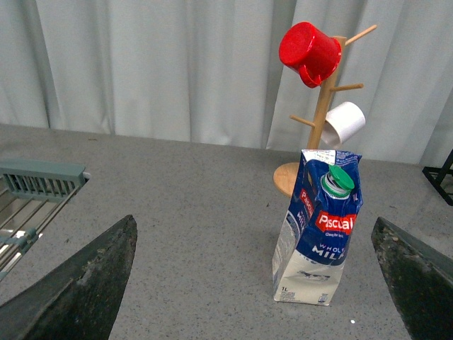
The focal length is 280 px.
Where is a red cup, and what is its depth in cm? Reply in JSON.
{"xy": [309, 54], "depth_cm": 39.8}
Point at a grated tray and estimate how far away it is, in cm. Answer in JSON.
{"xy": [35, 192], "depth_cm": 61.2}
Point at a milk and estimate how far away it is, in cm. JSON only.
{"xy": [318, 234], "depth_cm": 28.3}
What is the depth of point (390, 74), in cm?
59.9
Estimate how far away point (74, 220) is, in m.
0.477
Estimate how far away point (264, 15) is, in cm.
55.7
